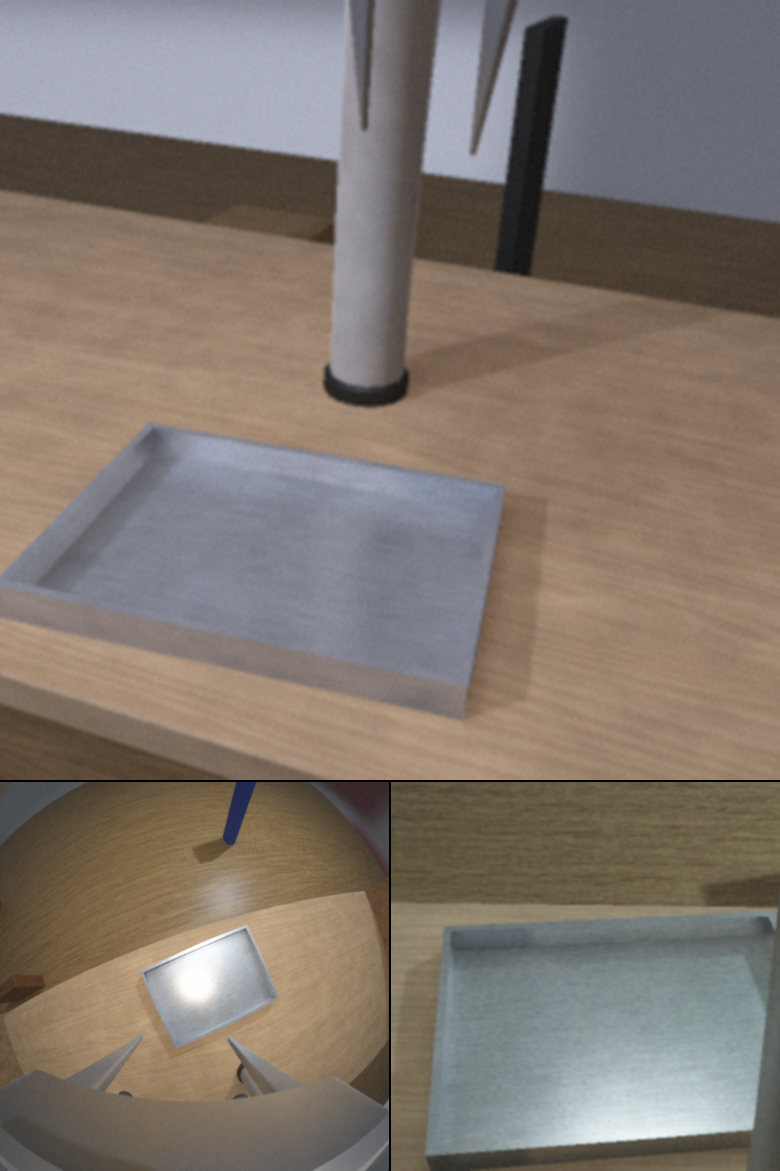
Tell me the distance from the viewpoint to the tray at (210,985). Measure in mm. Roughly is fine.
In camera coordinates, the tray at (210,985) has a depth of 464 mm.

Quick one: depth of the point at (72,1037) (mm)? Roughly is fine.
Seen from the camera, the point at (72,1037) lies at a depth of 444 mm.

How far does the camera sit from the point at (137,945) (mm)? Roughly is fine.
The distance from the camera to the point at (137,945) comes out to 1253 mm.

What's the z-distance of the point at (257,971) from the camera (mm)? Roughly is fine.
Along the camera's viewing axis, the point at (257,971) is 471 mm out.

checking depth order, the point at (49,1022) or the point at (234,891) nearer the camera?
In the depth comparison of the point at (49,1022) and the point at (234,891), the closer one is the point at (49,1022).

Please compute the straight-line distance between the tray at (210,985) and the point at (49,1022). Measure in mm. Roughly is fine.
As the crow flies, the tray at (210,985) to the point at (49,1022) is 571 mm.

